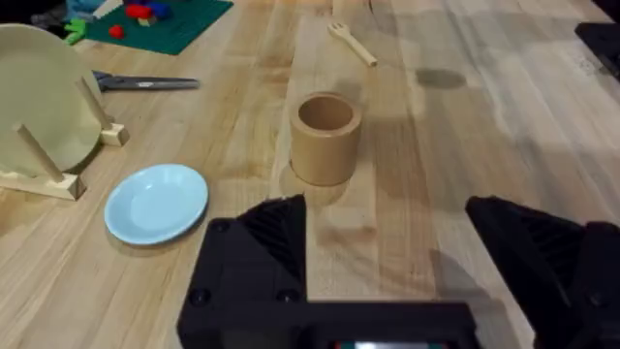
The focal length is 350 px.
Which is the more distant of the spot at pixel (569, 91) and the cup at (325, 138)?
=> The spot at pixel (569, 91).
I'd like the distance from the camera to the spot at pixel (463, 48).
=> About 45.4 centimetres.
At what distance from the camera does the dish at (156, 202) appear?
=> About 28.6 centimetres.
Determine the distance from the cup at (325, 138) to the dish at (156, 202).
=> About 14.7 centimetres.
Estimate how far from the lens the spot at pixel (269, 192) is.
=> About 29.8 centimetres.
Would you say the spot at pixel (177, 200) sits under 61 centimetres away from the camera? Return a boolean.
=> True
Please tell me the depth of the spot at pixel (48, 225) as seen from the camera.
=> About 27.6 centimetres.
